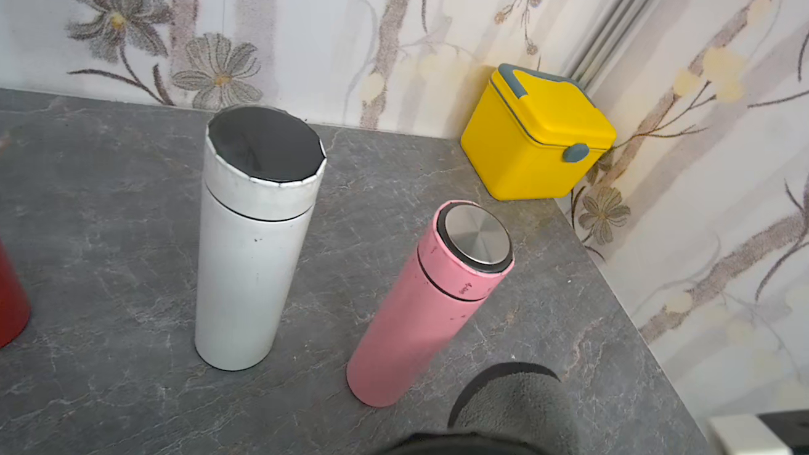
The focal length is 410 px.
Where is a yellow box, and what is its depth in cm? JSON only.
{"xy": [536, 137], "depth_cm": 62.3}
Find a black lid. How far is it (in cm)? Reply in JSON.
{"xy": [265, 142], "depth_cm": 23.4}
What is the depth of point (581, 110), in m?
0.716
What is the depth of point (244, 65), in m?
0.537
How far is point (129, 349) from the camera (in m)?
0.338
